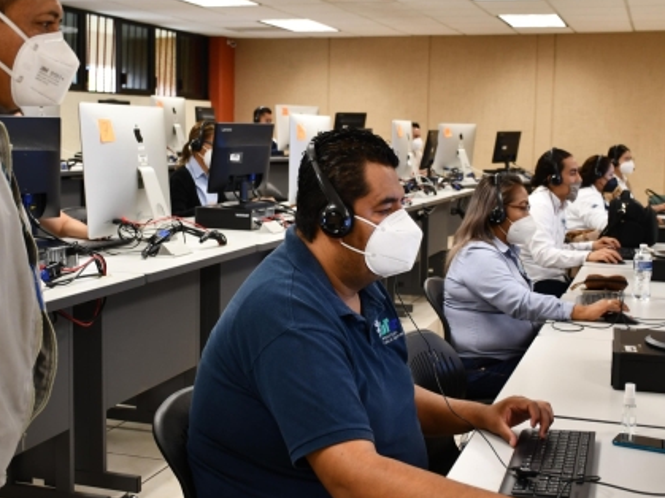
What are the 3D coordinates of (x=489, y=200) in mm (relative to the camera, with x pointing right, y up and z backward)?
(564, 174, -3298)

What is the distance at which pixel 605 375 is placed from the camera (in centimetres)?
229

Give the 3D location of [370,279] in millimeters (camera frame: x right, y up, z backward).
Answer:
(67, -55, -1623)

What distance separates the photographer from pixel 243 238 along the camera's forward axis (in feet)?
13.2

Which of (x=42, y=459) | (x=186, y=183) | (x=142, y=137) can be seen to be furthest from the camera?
(x=186, y=183)

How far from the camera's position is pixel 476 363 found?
3.16 meters

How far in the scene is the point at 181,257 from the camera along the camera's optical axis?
11.1 feet

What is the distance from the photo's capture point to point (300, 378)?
1.34 meters

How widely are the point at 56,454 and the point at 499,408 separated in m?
1.62

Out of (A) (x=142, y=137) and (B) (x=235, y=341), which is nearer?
(B) (x=235, y=341)

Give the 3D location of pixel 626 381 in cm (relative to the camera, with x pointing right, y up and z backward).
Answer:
(69, -31, -216)

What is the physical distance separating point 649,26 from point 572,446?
9.59 meters

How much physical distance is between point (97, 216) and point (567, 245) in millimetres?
2960

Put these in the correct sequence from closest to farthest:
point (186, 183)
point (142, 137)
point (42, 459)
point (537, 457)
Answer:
point (537, 457) < point (42, 459) < point (142, 137) < point (186, 183)

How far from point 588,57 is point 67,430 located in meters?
9.67

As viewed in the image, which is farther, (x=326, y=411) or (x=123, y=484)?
(x=123, y=484)

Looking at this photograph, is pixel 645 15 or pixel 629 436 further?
pixel 645 15

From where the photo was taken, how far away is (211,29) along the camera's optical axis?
37.1 ft

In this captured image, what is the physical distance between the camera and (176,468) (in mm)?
1474

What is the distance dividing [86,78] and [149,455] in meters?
7.17

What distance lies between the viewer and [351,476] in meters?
1.30

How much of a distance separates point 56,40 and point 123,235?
7.54 feet

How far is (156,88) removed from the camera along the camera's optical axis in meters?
11.1
